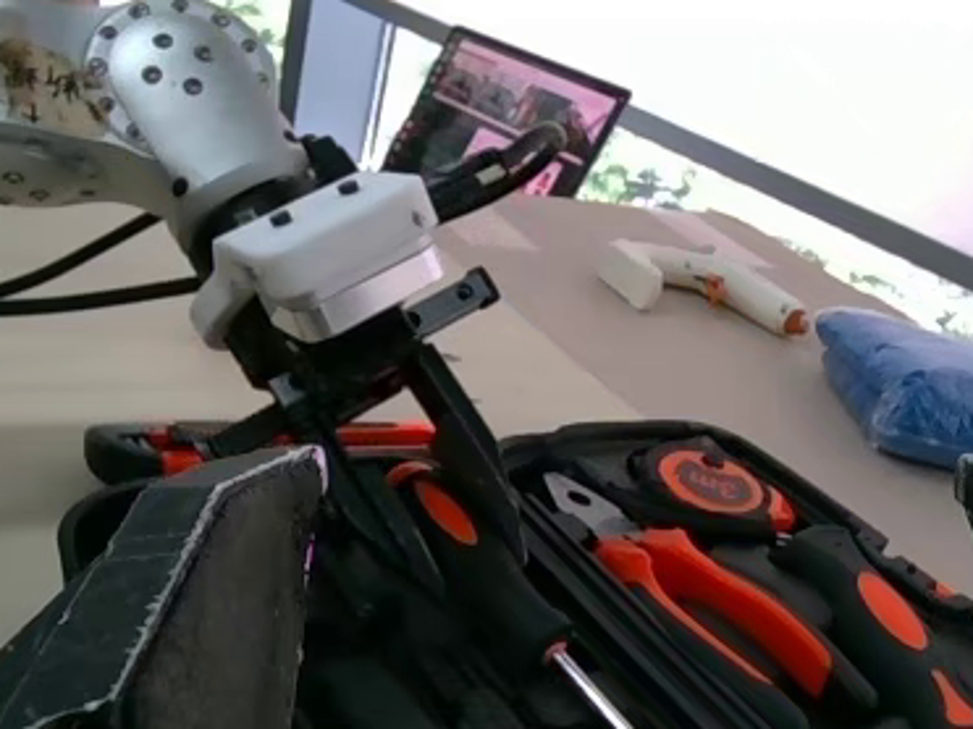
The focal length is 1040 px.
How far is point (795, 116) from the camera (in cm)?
100.6
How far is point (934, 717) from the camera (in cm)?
32.3
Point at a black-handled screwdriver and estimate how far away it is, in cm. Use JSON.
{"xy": [520, 628], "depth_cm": 29.3}
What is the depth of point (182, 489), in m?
0.08
